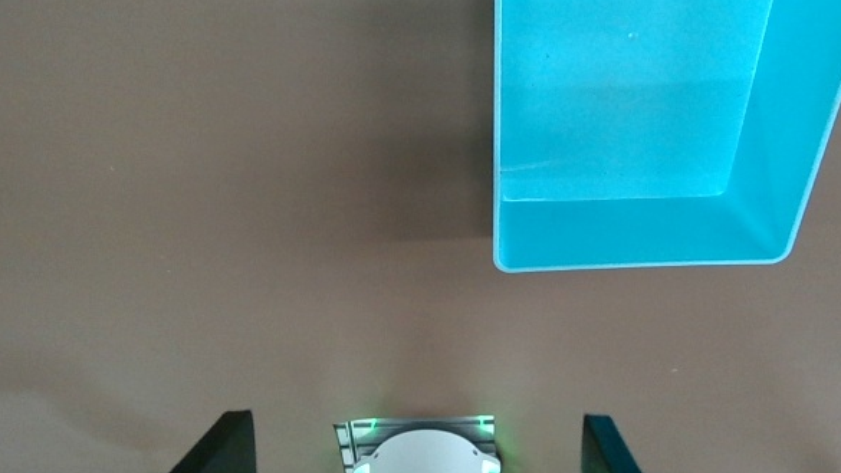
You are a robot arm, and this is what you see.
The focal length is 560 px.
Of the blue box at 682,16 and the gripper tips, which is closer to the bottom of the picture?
The gripper tips
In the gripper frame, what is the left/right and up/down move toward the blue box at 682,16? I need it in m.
Right 0.192 m, up 0.195 m
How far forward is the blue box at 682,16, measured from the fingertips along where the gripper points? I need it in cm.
30.5 cm
